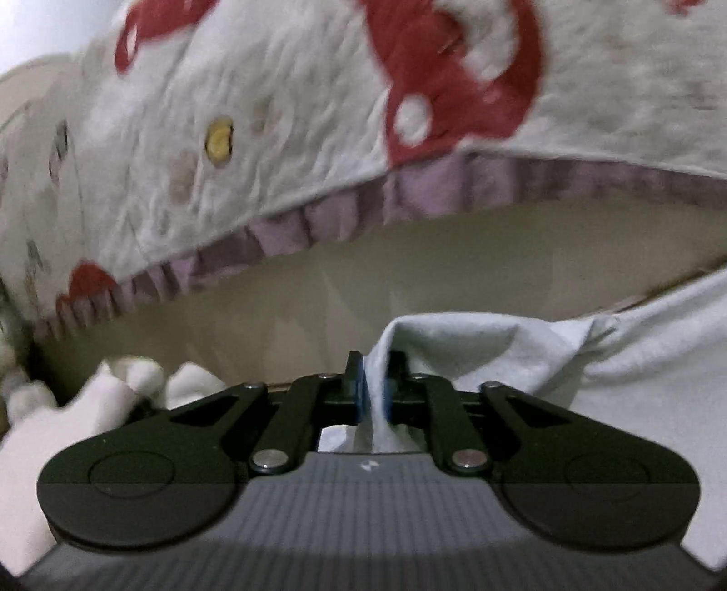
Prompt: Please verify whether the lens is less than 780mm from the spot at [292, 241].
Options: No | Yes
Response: Yes

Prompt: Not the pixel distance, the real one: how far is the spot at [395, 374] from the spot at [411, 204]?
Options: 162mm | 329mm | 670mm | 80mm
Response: 162mm

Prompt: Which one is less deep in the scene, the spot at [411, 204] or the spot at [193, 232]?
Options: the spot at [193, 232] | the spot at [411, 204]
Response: the spot at [411, 204]

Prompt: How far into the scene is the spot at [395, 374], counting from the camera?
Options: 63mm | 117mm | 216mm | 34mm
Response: 117mm

